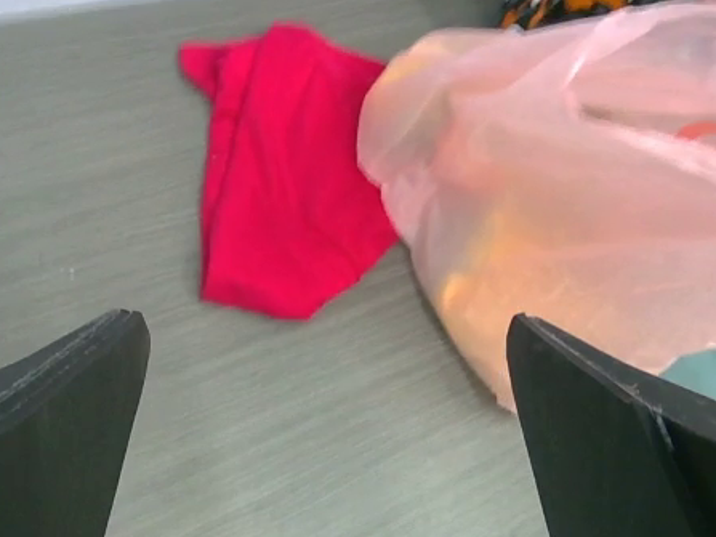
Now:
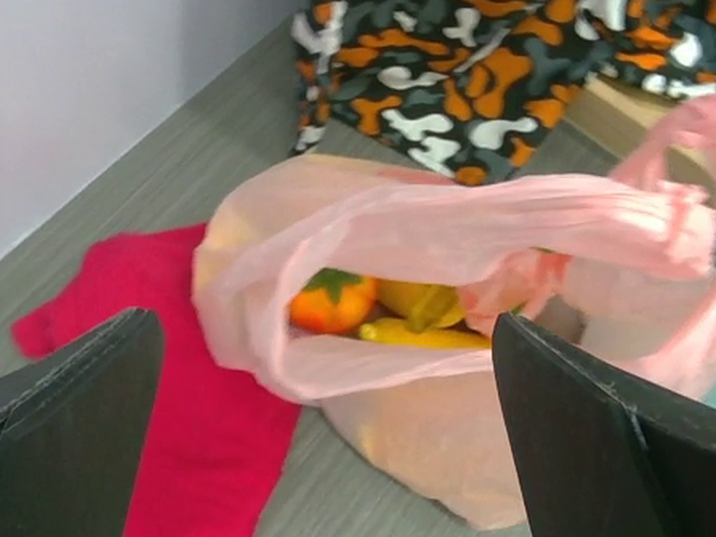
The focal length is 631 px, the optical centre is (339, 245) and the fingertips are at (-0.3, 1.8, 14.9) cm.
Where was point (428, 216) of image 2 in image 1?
out of view
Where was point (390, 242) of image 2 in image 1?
[679, 56]
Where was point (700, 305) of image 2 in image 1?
out of view
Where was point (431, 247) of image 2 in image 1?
out of view
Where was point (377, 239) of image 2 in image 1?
[668, 49]
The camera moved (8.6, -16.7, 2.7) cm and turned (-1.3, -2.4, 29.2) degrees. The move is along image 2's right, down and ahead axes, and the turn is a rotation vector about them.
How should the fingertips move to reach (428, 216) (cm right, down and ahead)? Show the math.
In image 1: out of view, so can't triangulate
Depth by eye ≈ 23.8 cm
Right of the camera = (x − centre x) × depth / focal length = (428 − 339) × 23.8 / 631 = 3.4 cm
Down from the camera = (y − centre y) × depth / focal length = (216 − 245) × 23.8 / 631 = -1.1 cm
Offset = (right, down, depth) − fingertips = (3.4, -1.1, 23.8) − (-0.3, 1.8, 14.9) = (3.7, -2.9, 8.9) cm
If I closed now, would that point be between the fingertips? no
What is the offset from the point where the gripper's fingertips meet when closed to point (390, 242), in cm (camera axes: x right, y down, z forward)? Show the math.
In image 1: (679, 56)
Lens distortion: small
Without the rotation = (679, 56) rotated by (1.3, 2.4, -29.2) degrees = (572, -116)
Shift in y = -116 − 242 = -358 px
Pixels from centre = -116 − 245 = -361 px
Depth = (focal length × move down − pixels from centre × move ahead) / shift = (631 × (-16.7) − (-361) × 2.7) / (-358) = (-10537.7 − (-974.7)) / (-358) = -9563 / (-358) = 26.7 cm
Right of the camera = (x − centre x) × depth / focal length = (390 − 339) × 26.7 / 631 = 2.2 cm
Down from the camera = (y − centre y) × depth / focal length = (242 − 245) × 26.7 / 631 = -0.1 cm
Offset = (right, down, depth) − fingertips = (2.2, -0.1, 26.7) − (-0.3, 1.8, 14.9) = (2.5, -1.9, 11.8) cm
If I closed now, would that point be between the fingertips? no
